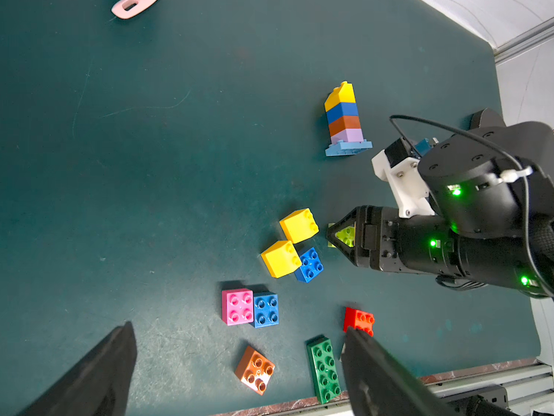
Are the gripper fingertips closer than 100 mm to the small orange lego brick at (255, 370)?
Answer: No.
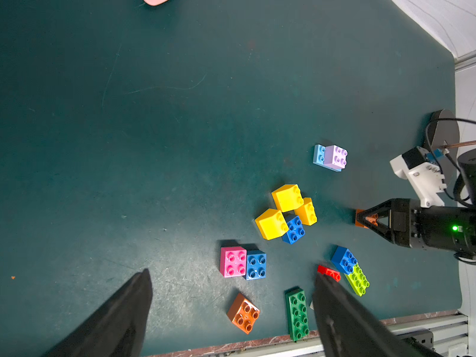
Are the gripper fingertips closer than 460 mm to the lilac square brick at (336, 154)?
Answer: Yes.
